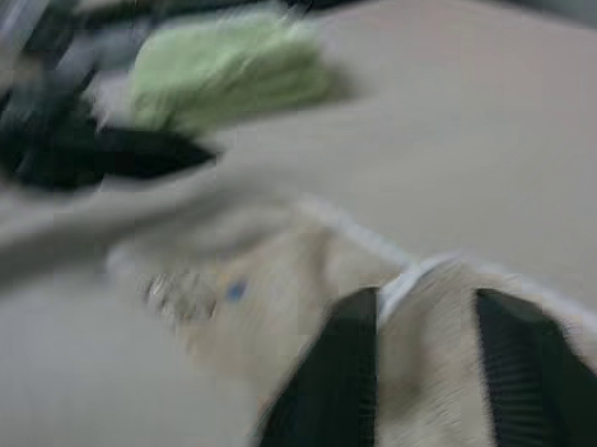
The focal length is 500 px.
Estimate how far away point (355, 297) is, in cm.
9.3
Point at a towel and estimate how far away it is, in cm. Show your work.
Location: (199, 75)
Endpoints: (131, 93), (317, 47)
Size in pixels = √((317 − 131)² + (93 − 47)²) = 192 px
Actual size ≈ 17.2 cm
Depth = focal length × actual size / size in pixels = 500 × 17.2 / 192 = 44.8 cm
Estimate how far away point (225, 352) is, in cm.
22.9
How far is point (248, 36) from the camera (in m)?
0.465
